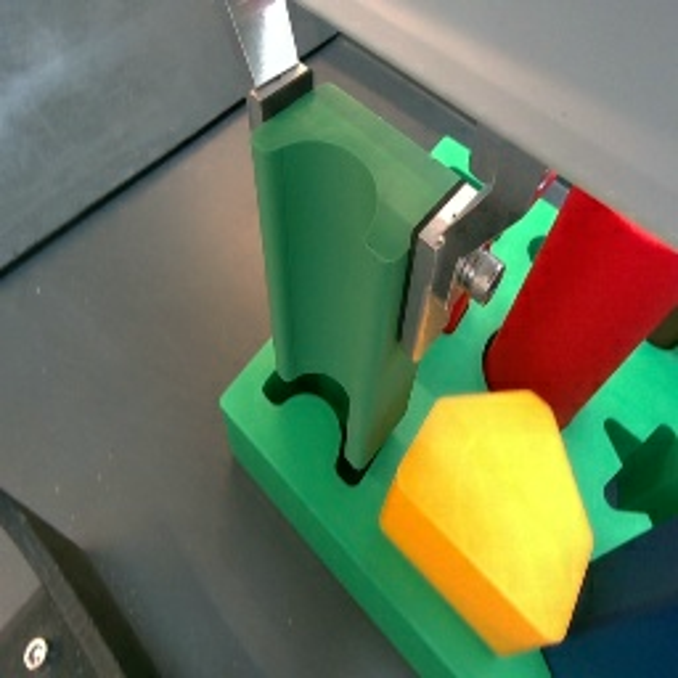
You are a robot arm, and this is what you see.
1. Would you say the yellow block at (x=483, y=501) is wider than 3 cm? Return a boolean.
True
